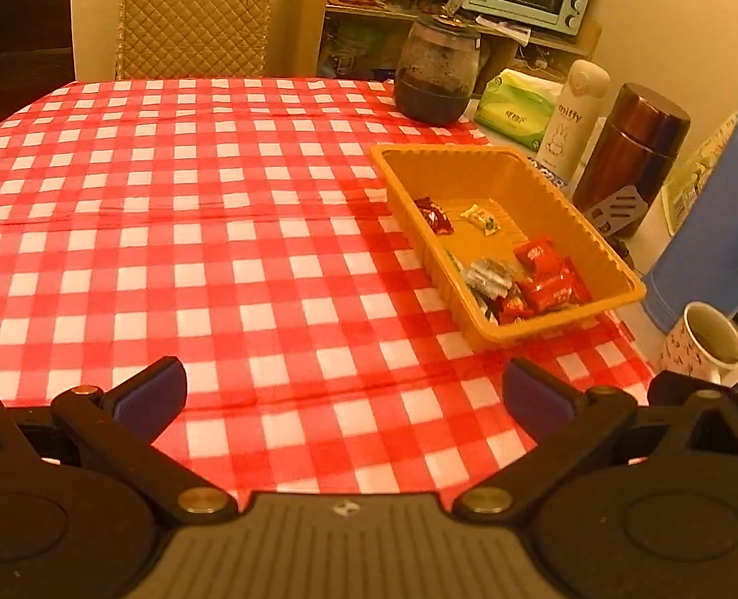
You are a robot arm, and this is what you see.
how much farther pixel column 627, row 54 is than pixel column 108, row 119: 60 centimetres
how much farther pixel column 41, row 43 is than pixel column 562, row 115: 163 centimetres
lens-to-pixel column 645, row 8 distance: 104 centimetres
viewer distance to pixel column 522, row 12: 123 centimetres
